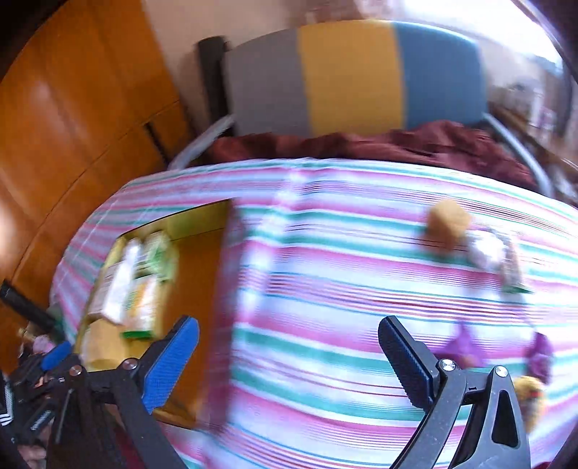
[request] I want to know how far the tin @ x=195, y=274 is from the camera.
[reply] The depth is 292 mm.
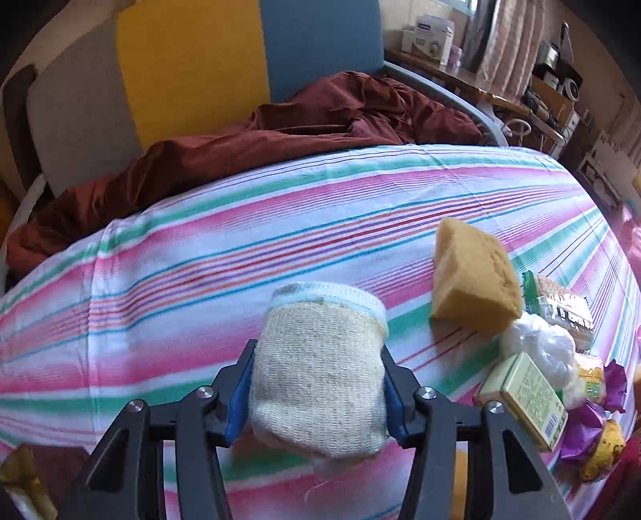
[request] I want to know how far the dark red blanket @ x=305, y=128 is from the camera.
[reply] The depth is 275 mm.
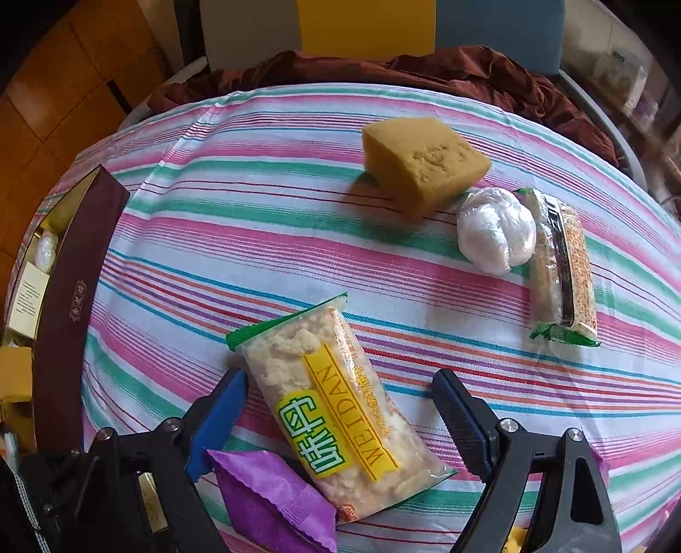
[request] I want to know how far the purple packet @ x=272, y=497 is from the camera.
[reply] The depth is 64 mm.
